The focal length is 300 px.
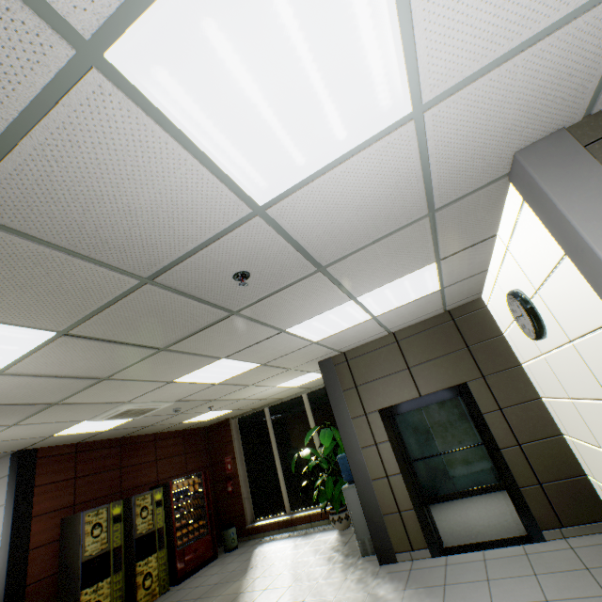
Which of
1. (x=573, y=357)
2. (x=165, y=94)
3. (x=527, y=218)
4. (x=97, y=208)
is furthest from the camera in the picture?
(x=573, y=357)

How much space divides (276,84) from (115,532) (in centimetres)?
798

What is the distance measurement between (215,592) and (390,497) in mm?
3786

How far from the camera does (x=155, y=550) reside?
6375mm

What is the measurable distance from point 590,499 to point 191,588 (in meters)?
7.13

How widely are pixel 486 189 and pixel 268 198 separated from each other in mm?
1724

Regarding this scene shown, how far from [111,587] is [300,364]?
5293 mm

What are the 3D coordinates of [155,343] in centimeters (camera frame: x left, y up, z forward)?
(153, -45, 316)

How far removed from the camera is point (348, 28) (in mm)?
1136

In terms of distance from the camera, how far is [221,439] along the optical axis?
9.66m

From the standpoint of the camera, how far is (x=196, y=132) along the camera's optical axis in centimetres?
132

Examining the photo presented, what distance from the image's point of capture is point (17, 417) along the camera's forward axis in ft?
13.2

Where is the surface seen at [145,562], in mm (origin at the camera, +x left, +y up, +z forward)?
(3152, -5284, 6094)

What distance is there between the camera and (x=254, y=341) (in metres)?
3.95

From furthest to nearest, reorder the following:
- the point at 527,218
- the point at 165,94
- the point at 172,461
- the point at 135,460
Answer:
the point at 172,461 > the point at 135,460 > the point at 527,218 > the point at 165,94

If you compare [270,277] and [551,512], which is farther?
[551,512]

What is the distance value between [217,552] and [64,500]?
12.6 ft

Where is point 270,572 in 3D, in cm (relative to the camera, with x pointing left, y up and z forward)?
(58, -511, 567)

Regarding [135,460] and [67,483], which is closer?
[67,483]

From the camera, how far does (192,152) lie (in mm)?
1418

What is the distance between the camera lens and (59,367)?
3.04 meters

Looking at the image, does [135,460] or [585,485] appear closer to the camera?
[585,485]

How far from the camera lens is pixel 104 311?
2375 mm
